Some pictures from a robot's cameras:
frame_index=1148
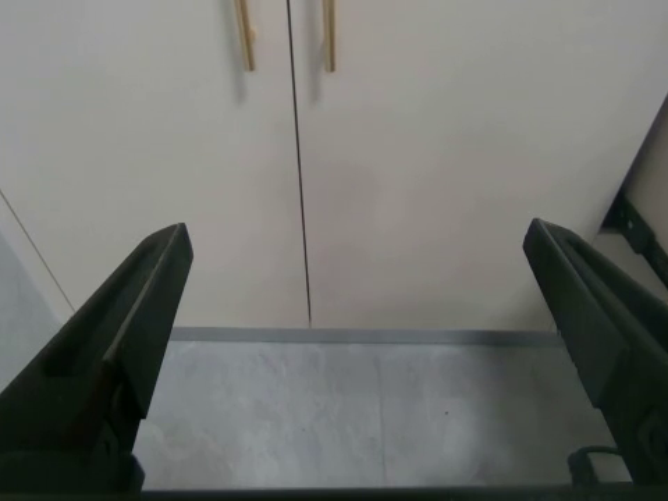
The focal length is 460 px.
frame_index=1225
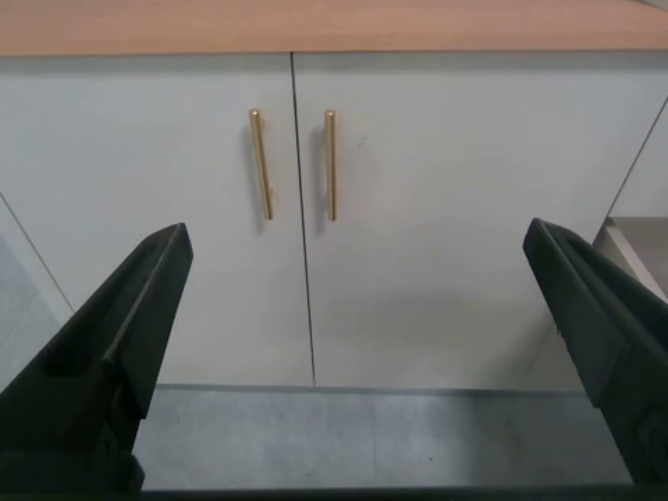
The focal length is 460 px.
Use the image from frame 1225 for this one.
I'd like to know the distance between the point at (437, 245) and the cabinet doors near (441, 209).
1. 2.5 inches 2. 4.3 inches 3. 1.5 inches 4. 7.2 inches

1.

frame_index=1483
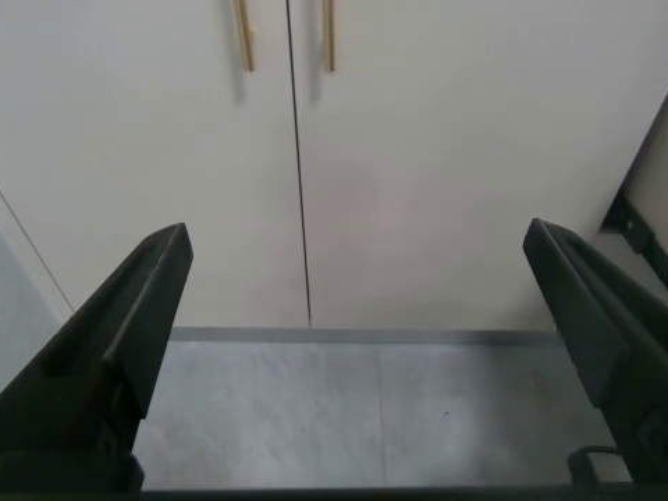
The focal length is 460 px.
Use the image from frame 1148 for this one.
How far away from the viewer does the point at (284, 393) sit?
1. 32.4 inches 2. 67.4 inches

1.

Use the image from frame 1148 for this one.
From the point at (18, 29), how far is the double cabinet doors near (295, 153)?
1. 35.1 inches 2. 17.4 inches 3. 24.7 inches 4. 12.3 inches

4.

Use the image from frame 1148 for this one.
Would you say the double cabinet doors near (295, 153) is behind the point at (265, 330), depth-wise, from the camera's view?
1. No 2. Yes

1.

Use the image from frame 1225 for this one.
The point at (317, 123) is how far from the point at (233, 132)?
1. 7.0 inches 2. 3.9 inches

2.

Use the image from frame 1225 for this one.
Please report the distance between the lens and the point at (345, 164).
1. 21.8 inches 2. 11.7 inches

1.

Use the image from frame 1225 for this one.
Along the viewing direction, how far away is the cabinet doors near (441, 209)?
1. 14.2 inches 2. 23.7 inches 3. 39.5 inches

2.

